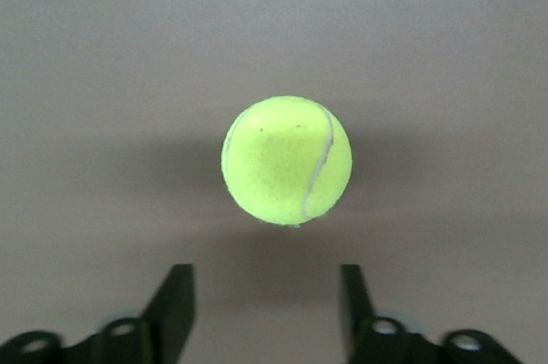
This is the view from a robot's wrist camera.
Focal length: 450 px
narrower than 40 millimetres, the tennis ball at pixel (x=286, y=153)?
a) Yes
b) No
b) No

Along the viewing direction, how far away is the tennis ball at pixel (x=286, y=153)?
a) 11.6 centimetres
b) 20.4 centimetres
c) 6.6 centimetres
b) 20.4 centimetres

